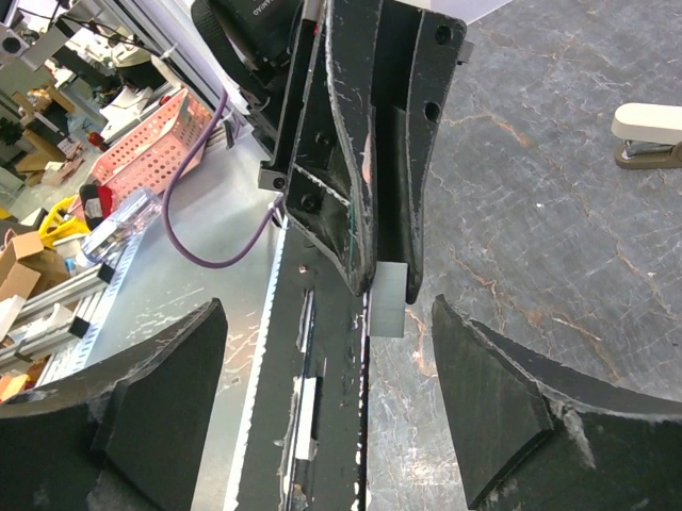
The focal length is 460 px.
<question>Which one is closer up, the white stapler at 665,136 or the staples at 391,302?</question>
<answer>The staples.</answer>
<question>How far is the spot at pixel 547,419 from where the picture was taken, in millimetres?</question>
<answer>70 millimetres.</answer>
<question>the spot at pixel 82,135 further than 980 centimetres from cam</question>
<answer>No.</answer>
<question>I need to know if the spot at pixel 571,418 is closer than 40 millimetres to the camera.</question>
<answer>No.</answer>
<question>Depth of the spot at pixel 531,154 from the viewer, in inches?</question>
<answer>16.7 inches.</answer>
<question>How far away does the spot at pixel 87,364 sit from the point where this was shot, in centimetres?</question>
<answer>64.5 centimetres.</answer>
